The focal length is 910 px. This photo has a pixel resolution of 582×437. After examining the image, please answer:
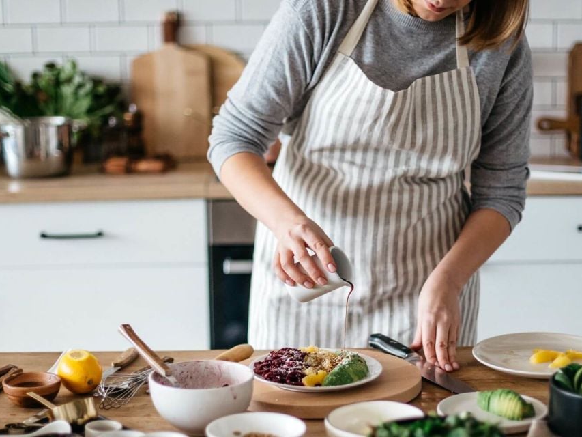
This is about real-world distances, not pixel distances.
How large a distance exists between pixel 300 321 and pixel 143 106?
163 cm

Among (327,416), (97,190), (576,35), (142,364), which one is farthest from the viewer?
(576,35)

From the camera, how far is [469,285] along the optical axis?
187 cm

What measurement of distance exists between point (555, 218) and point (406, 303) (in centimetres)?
106

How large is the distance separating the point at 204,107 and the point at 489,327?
124 centimetres

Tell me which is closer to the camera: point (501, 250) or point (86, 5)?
point (501, 250)

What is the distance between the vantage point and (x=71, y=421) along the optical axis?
1158 mm

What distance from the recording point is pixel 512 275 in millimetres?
2733

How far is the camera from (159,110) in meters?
3.23

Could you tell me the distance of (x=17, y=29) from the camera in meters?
3.24

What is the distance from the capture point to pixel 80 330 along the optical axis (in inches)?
109

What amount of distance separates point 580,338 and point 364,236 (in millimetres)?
494

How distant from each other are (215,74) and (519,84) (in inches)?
65.3

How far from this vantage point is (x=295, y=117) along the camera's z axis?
71.3 inches

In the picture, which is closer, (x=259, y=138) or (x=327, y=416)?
(x=327, y=416)

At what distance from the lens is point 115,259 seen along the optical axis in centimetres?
273

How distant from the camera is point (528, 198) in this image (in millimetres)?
2674

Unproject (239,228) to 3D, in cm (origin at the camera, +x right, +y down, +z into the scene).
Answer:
(-15, 3, 271)

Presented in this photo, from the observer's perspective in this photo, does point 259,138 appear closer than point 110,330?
Yes

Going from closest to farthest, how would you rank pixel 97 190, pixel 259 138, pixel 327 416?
pixel 327 416 → pixel 259 138 → pixel 97 190

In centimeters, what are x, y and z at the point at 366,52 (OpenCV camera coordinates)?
(14, -31, 171)

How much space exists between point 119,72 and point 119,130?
21cm

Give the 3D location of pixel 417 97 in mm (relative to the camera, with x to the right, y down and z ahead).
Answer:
(240, -228, 1719)
